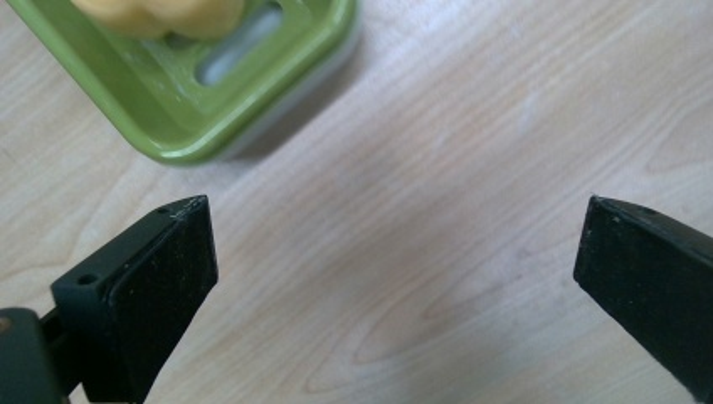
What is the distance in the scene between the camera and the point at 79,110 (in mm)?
155

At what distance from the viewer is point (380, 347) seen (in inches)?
6.62

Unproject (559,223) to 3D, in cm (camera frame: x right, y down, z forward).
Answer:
(8.5, 0.9, 15.4)

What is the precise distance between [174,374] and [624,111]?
0.232 meters

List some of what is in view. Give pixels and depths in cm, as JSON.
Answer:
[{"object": "green soap dish", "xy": [194, 93], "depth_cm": 14.1}, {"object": "yellow soap", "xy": [158, 15], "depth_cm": 11.2}]

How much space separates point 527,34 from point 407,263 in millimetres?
104

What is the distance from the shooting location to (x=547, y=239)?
155mm

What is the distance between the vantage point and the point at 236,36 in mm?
139

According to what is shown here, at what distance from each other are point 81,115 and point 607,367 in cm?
25.7

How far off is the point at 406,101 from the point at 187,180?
0.326 ft

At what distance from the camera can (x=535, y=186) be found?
151mm

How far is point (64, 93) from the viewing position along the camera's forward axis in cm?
15.4

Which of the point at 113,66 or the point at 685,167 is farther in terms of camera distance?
the point at 685,167

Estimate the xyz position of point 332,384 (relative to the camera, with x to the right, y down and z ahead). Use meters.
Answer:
(-0.012, 0.087, 0.173)

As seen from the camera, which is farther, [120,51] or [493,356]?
[493,356]

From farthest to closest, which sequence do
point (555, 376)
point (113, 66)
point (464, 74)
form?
point (555, 376) → point (464, 74) → point (113, 66)

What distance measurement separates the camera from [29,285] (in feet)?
0.565

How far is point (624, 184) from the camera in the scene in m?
0.149
